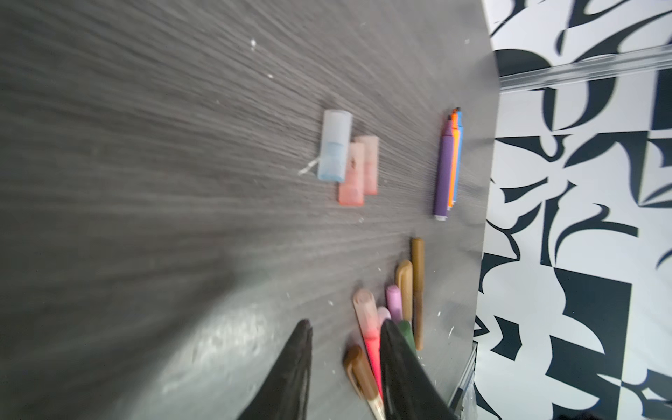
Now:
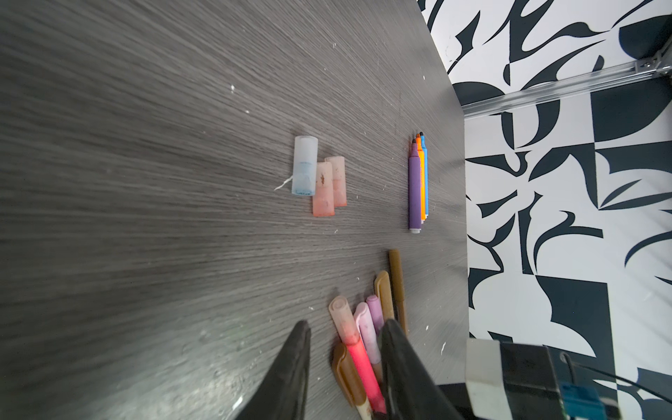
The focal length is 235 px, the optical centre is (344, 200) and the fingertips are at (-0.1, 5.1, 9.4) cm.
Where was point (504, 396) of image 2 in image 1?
out of view
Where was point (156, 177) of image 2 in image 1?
[157, 160]
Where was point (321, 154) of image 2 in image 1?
[352, 133]
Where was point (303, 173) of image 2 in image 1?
[332, 156]
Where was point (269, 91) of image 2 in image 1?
[297, 50]
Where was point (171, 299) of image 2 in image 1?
[179, 303]
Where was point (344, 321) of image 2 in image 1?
[368, 314]
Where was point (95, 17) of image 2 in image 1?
out of view
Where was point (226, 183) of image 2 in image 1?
[244, 166]
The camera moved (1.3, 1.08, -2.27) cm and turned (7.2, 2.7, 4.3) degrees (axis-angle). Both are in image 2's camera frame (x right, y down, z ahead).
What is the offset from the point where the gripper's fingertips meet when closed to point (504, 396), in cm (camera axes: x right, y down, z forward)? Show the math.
Same point in image 1: out of view, so can't triangulate
Depth ≈ 12.7 cm
Right of the camera ≈ 8.6 cm
Down from the camera ≈ 9.9 cm
From the fingertips = (right, down, depth) − fingertips = (8.6, 9.9, 12.7) − (-0.1, 5.1, 9.4) = (8.7, 4.8, 3.3) cm
Between the fingers? no
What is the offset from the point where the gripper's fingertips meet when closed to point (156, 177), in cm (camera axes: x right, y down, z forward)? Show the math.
Same point in image 1: (157, 160)
Lens distortion: small
Without the rotation = (157, 160) rotated by (-7.2, -2.7, -4.3) degrees = (139, 204)
Shift in y = 204 − 177 = 27 px
Pixels from centre = 204 − 200 = 4 px
Depth = (focal length × move down − pixels from centre × move ahead) ÷ shift = (235 × 1.08 − 4 × (-2.27)) ÷ 27 = (253.8 − (-9.08)) ÷ 27 = 262.88 ÷ 27 = 9.7 cm
Right of the camera = (x − centre x) × depth ÷ focal length = (156 − 344) × 9.7 ÷ 235 = -7.8 cm
Down from the camera = (y − centre y) × depth ÷ focal length = (177 − 200) × 9.7 ÷ 235 = -0.9 cm
From the fingertips = (right, down, depth) − fingertips = (-7.8, -0.9, 9.7) − (-0.1, 5.1, 9.4) = (-7.7, -6.0, 0.3) cm
Between the fingers? no
